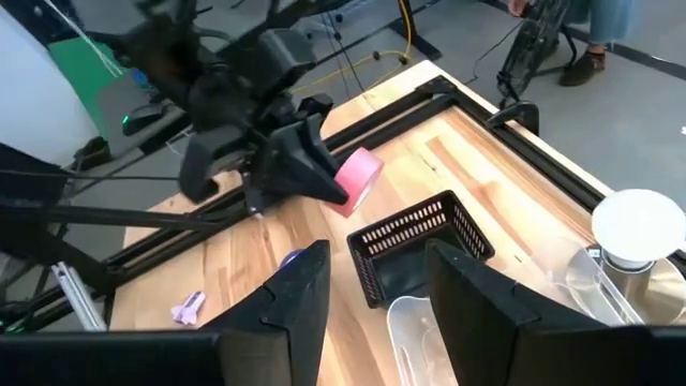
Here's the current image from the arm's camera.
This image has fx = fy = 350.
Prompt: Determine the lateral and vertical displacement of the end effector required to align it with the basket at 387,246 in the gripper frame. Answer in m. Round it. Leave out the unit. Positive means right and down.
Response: +0.04, +0.18

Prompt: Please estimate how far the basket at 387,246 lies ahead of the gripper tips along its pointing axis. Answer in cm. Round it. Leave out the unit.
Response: 33

